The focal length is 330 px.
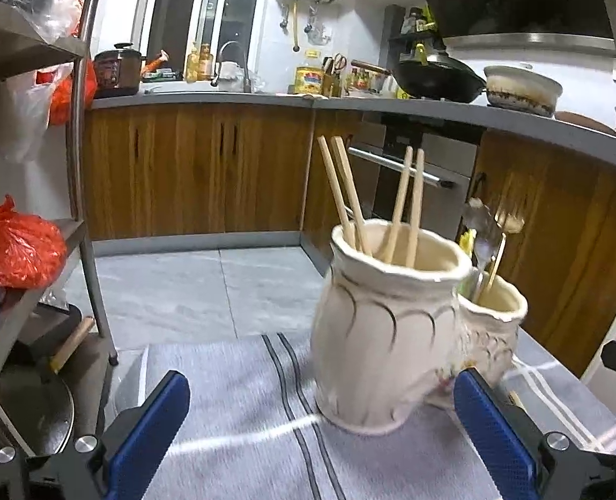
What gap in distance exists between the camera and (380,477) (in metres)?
0.172

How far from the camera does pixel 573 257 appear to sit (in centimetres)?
41.2

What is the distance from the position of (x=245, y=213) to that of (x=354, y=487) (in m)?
1.540

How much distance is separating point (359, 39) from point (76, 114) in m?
1.698

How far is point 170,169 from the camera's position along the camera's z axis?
4.635ft

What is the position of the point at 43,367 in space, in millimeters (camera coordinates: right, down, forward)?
(-576, 233, 507)

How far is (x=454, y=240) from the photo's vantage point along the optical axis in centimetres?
69.9

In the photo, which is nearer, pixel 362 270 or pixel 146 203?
pixel 362 270

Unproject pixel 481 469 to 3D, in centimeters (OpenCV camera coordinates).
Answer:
(12.6, 15.5, 17.4)

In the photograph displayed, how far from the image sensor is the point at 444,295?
0.532 ft

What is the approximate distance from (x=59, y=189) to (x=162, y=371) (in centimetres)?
143.7

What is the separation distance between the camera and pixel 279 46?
180.4cm

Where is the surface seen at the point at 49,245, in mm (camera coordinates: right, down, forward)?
(-461, -21, 454)

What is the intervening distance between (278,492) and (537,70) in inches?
56.33

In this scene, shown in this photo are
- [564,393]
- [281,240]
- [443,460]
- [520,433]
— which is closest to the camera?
[520,433]

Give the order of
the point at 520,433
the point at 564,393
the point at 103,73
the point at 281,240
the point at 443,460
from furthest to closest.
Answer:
the point at 281,240
the point at 103,73
the point at 564,393
the point at 443,460
the point at 520,433

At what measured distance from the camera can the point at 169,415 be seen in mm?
88

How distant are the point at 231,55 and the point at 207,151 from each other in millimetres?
807

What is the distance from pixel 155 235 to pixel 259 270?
56.2 cm

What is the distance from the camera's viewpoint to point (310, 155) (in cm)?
159.9

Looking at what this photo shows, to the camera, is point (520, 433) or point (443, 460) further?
point (443, 460)

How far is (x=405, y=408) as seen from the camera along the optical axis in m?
0.189
